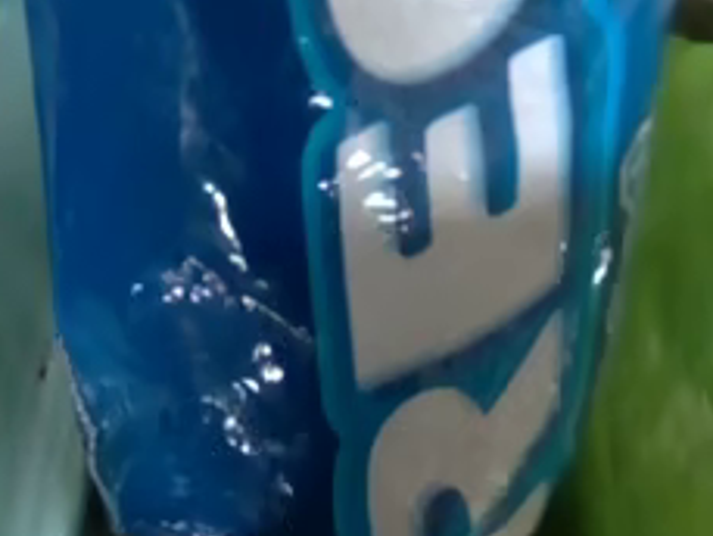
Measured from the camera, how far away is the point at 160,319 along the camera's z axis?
6.6 cm

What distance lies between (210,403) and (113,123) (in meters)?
0.019

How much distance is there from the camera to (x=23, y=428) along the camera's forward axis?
9.0cm

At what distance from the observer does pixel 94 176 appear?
0.065 m

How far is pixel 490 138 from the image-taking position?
64 millimetres

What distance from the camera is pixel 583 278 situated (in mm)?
68

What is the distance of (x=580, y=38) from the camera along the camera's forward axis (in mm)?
63

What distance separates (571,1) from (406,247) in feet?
0.059

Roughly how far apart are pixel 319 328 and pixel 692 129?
3.3 centimetres

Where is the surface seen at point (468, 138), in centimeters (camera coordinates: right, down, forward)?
(0.7, -0.8, 6.3)

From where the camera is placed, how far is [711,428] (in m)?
0.076

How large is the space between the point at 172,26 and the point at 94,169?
0.035 feet

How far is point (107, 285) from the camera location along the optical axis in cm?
6.6

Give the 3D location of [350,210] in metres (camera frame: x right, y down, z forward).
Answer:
(0.000, -0.004, 0.063)

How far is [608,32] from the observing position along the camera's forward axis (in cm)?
6.4

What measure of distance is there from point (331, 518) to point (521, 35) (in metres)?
0.034

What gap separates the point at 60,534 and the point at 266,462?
0.033 metres

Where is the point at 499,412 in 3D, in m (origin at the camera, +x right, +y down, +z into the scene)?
(0.010, 0.010, 0.069)
